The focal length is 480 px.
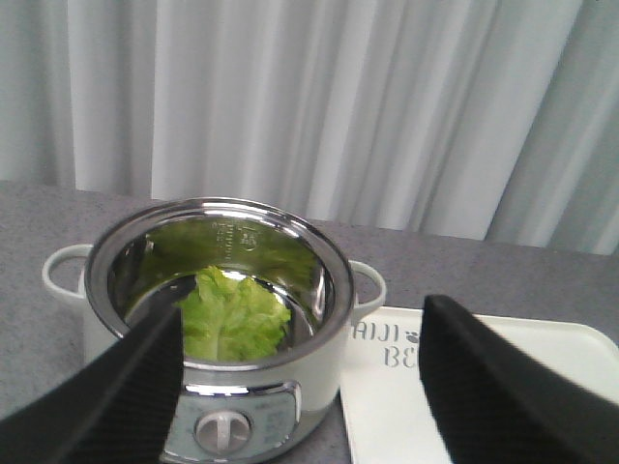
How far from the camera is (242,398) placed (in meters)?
0.344

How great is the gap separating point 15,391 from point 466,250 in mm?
643

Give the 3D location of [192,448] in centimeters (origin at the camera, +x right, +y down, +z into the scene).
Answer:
(-7.8, 17.4, 35.8)

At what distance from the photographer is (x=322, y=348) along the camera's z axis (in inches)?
14.68

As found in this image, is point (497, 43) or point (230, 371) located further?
point (497, 43)

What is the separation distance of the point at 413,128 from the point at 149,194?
435mm

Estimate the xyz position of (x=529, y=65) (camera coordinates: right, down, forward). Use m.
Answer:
(0.329, -0.210, 0.690)

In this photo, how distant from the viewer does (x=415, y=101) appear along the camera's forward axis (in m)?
0.721

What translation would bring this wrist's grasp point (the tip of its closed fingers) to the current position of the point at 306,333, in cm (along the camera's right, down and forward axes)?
(0.8, 9.2, 36.3)

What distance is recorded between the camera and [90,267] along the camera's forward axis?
1.307 feet

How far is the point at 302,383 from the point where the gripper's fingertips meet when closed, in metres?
0.271

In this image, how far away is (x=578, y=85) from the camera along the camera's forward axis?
722 millimetres

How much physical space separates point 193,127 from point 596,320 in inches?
25.55

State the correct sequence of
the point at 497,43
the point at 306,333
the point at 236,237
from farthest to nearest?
the point at 497,43
the point at 236,237
the point at 306,333

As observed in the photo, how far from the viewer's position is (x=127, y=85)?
2.381ft

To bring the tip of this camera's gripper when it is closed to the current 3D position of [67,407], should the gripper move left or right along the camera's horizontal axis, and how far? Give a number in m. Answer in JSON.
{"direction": "left", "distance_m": 0.035}

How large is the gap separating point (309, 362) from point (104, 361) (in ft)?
0.970

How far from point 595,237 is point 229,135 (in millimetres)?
660

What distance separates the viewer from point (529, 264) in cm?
78.4

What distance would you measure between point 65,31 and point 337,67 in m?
0.383

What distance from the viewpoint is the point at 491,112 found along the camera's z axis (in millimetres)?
737

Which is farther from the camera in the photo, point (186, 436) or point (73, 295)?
point (73, 295)

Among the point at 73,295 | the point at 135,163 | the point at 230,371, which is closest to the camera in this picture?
the point at 230,371

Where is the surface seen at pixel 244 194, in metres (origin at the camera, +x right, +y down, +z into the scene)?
(-0.088, -0.028, 0.779)

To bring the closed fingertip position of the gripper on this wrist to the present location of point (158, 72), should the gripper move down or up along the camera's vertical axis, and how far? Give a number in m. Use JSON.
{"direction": "up", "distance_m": 0.224}

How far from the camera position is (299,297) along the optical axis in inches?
20.05

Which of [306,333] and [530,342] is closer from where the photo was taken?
[306,333]
